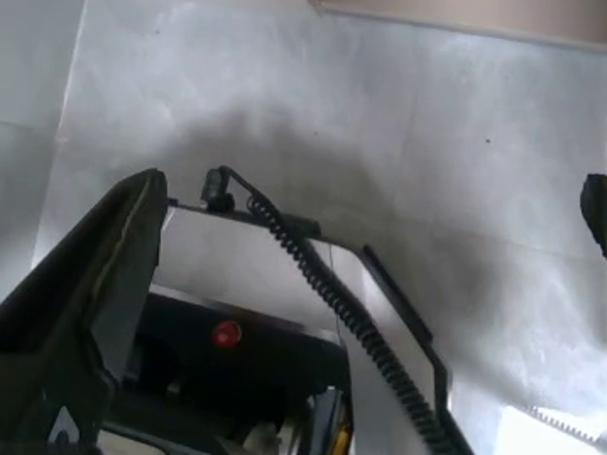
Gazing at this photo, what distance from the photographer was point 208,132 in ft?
2.73

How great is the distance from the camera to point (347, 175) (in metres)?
0.77

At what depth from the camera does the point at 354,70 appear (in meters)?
0.76

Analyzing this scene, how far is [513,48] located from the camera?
70.3 cm

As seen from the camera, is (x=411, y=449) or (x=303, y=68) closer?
(x=411, y=449)

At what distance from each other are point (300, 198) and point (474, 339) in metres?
0.30

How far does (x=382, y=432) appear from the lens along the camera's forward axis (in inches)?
21.38

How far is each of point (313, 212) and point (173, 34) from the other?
0.35m

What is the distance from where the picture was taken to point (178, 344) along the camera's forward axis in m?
0.59

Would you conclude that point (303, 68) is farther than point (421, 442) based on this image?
Yes

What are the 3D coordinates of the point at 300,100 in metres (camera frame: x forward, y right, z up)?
(0.789, -0.003, 0.183)

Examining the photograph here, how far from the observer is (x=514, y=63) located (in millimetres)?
703

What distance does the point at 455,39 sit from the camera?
28.53 inches

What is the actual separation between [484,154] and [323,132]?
0.22m

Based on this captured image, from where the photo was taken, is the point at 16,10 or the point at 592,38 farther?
the point at 16,10

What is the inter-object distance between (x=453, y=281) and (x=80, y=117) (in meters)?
0.63

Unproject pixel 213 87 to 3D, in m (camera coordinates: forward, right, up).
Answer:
(0.827, -0.132, 0.211)

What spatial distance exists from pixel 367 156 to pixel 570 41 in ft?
0.97

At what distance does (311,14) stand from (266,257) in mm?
305

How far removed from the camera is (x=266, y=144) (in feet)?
2.64

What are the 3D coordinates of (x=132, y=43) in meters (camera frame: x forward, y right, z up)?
(0.863, -0.264, 0.288)
